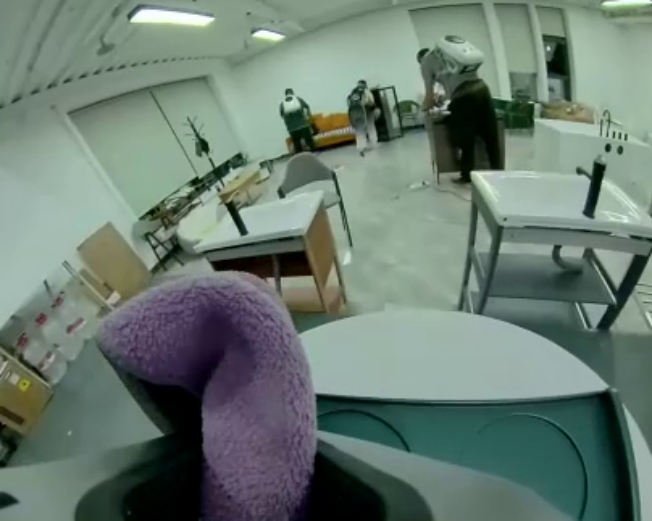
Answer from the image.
From where this photo was taken, how far away is the spot at pixel x=57, y=200 in feet? Use a full sentence. The distance from the camera to the spot at pixel x=57, y=200 is 5.7 feet.
Estimate, in the real 3D scene, the distance from the spot at pixel x=141, y=258 to the spot at pixel x=336, y=262. I need it in feet. Use a full sentence. Taking depth into account, the spot at pixel x=141, y=258 and the spot at pixel x=336, y=262 are 9.3 feet apart.
Any cloth in view? True or false? true
